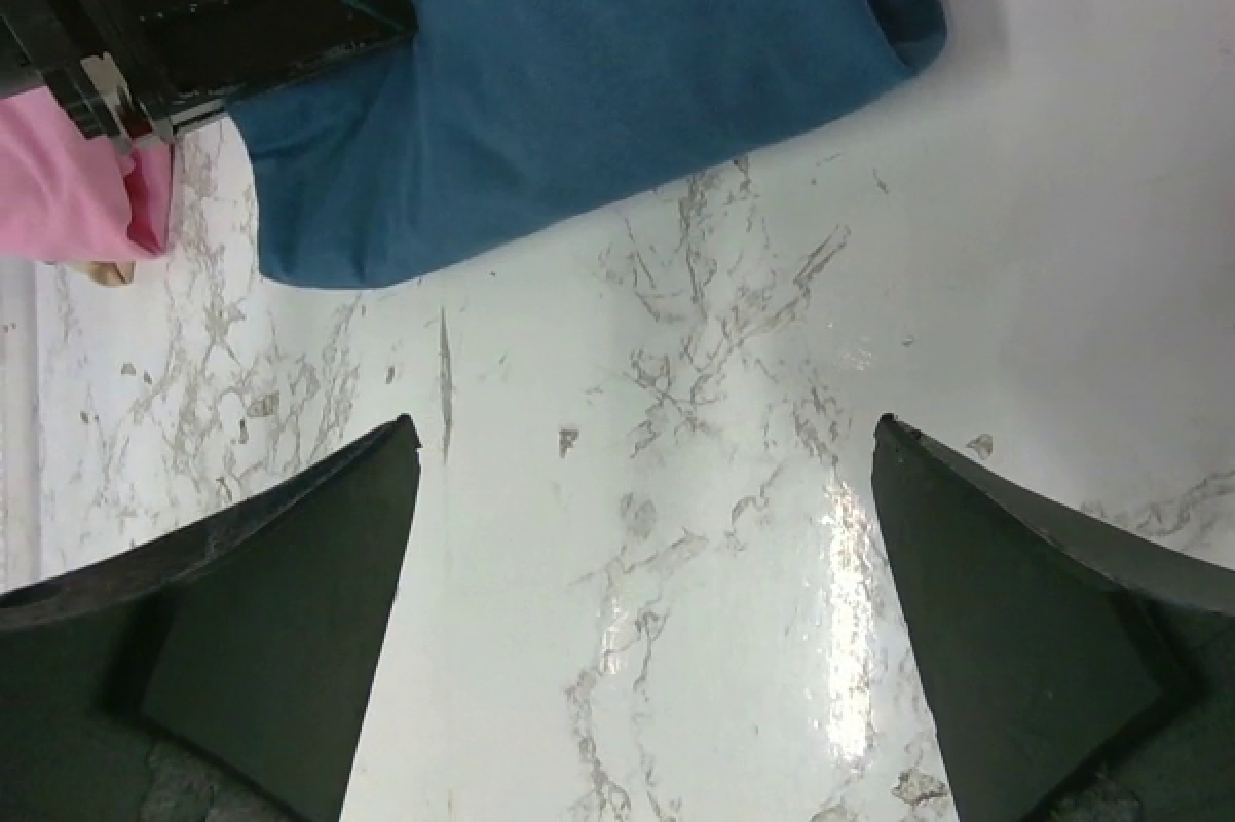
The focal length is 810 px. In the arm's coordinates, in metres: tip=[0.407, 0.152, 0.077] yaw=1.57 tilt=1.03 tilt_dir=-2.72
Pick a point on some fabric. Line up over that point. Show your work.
Fabric: at (646, 9)
Spot straight below the gripper: (788, 420)
Offset right in the picture ≈ -0.022 m
Offset up in the picture ≈ 0.099 m
Picture right, in the arm's axes = (cos(yaw), sin(yaw)) = (cos(1.57), sin(1.57)) = (0.001, 1.000)
Picture up, in the arm's axes = (-sin(yaw), cos(yaw)) = (-1.000, 0.001)
Move = offset right × picture right + offset up × picture up = -0.022 × (0.001, 1.000) + 0.099 × (-1.000, 0.001) = (-0.099, -0.022) m
New position = tip + move = (0.407, 0.152) + (-0.099, -0.022) = (0.308, 0.130) m
Distance to move = √((-0.099)² + (-0.022)²) = 0.101 m
Already lined up (within 0.02 m)? 0.101 ≥ 0.02, so no
